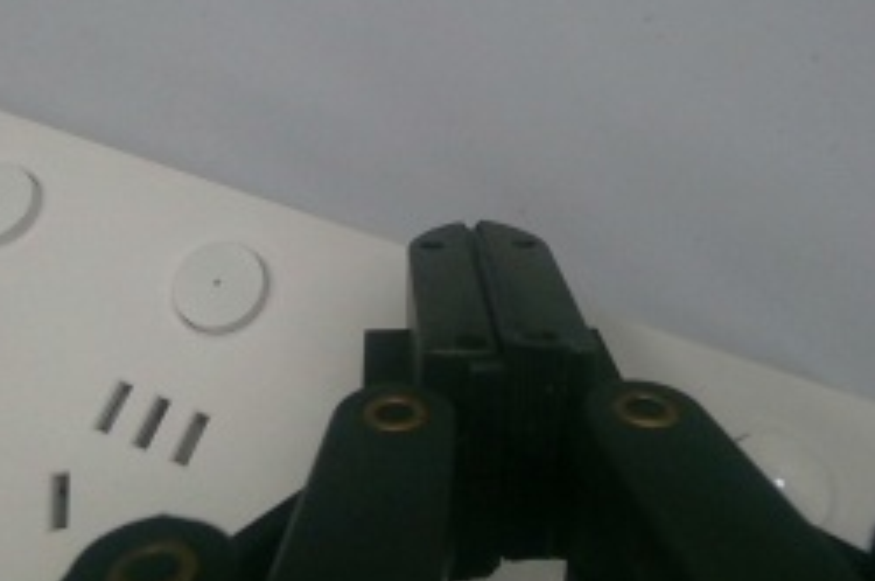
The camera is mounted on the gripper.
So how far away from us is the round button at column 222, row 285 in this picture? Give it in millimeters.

115 millimeters

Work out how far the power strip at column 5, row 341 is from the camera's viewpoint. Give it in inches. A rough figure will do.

4 inches

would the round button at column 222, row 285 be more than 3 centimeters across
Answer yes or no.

no

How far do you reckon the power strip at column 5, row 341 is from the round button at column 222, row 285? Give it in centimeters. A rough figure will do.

3 centimeters

